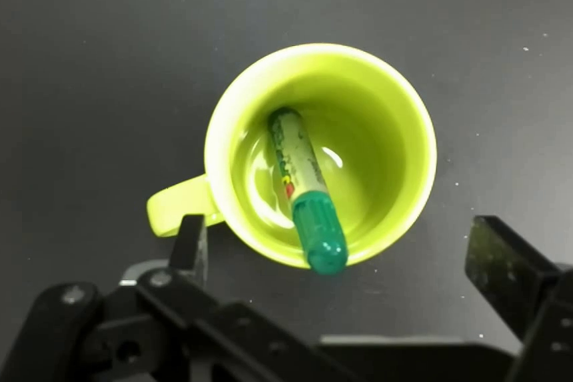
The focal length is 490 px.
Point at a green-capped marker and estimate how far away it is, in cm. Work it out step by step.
Location: (315, 216)
Endpoints: (288, 197), (325, 185)
Size in pixels = √((325 - 288)² + (197 - 185)²) = 39 px
Real size ≈ 1.5 cm
Distance from the camera = focal length · real size / size in pixels = 490 · 1.5 / 39 = 18.8 cm
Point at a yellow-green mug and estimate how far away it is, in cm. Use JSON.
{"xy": [356, 101], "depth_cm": 21.8}
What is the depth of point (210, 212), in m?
0.199
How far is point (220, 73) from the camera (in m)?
0.289
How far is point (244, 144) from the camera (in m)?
0.252
